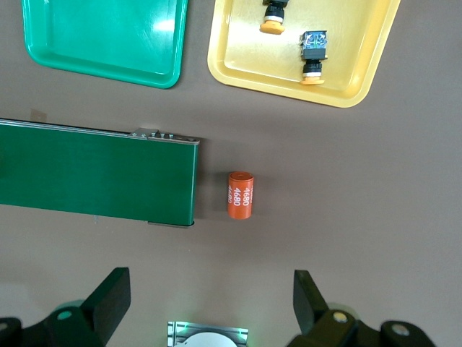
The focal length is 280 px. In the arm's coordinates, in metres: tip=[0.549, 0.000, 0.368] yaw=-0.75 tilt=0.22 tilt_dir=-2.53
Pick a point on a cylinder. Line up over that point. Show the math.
Cylinder: at (240, 182)
Spot straight below the gripper: (233, 142)
Error right in the picture ≈ 0.012 m
Error up in the picture ≈ -0.066 m
Picture right, in the arm's axes = (cos(yaw), sin(yaw)) = (cos(-0.75), sin(-0.75)) = (0.732, -0.682)
Picture up, in the arm's axes = (-sin(yaw), cos(yaw)) = (0.682, 0.732)
Move = error right × picture right + error up × picture up = 0.012 × (0.732, -0.682) + (-0.066) × (0.682, 0.732) = (-0.036, -0.056) m
Goal = tip + move = (0.549, 0.000) + (-0.036, -0.056) = (0.513, -0.056) m
Length of the move = √((-0.036)² + (-0.056)²) = 0.067 m
Lined up to begin with (within 0.02 m)? 0.067 ≥ 0.02, so no
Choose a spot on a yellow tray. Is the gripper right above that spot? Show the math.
Yellow tray: at (247, 58)
Spot straight below the gripper: (233, 142)
Error right in the picture ≈ 0.026 m
Error up in the picture ≈ 0.143 m
Picture right, in the arm's axes = (cos(yaw), sin(yaw)) = (cos(-0.75), sin(-0.75)) = (0.732, -0.682)
Picture up, in the arm's axes = (-sin(yaw), cos(yaw)) = (0.682, 0.732)
Move = error right × picture right + error up × picture up = 0.026 × (0.732, -0.682) + 0.143 × (0.682, 0.732) = (0.117, 0.087) m
Goal = tip + move = (0.549, 0.000) + (0.117, 0.087) = (0.666, 0.087) m
Length of the move = √(0.117² + 0.087²) = 0.146 m
Lined up (within 0.02 m)? 0.146 ≥ 0.02, so no
